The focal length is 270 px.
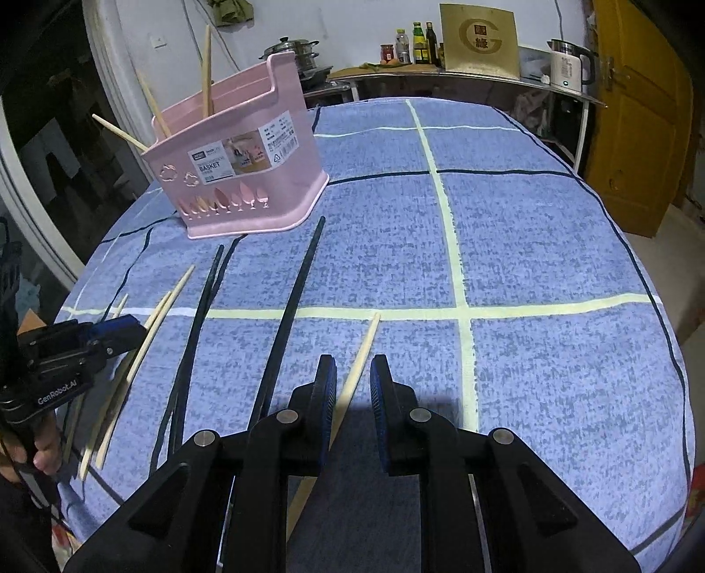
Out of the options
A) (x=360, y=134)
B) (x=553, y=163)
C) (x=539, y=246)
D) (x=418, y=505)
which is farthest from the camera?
(x=360, y=134)

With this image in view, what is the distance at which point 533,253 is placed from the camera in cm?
14.6

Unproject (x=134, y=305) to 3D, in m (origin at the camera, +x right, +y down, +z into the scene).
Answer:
(-0.211, 0.009, 0.202)

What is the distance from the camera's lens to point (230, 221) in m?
0.223

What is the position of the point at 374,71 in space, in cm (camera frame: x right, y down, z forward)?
(9.4, -87.7, 78.7)

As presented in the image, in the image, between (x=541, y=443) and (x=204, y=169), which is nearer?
(x=541, y=443)

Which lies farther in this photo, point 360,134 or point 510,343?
point 360,134

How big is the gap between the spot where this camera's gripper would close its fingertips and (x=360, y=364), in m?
0.005

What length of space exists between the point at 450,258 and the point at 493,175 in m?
0.124

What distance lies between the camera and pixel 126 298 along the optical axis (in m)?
0.212

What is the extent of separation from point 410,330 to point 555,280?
9.8cm

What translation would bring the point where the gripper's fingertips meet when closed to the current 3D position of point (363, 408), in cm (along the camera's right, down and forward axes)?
(0.5, 1.5, -1.3)

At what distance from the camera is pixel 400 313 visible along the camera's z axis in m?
0.143

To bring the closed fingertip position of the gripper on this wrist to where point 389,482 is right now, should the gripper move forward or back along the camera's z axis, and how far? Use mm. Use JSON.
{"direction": "back", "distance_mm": 36}

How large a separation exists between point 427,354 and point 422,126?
1.104 ft

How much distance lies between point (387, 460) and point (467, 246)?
5.50 inches

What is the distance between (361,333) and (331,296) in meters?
0.031

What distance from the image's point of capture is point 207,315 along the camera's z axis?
171 mm

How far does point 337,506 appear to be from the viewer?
0.293ft

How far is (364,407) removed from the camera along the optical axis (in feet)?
0.381

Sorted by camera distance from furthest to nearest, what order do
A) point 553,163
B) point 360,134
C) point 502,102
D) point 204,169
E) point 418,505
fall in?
point 502,102 → point 360,134 → point 553,163 → point 204,169 → point 418,505

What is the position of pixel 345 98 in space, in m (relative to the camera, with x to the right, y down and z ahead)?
(-0.022, -0.800, 0.886)

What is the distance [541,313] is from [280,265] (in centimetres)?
17.0

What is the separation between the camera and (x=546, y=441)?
0.275ft

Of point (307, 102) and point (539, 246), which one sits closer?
point (539, 246)

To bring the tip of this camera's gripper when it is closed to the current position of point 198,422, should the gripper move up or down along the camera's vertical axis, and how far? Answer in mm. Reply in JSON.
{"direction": "down", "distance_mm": 35}

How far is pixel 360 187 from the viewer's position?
229mm
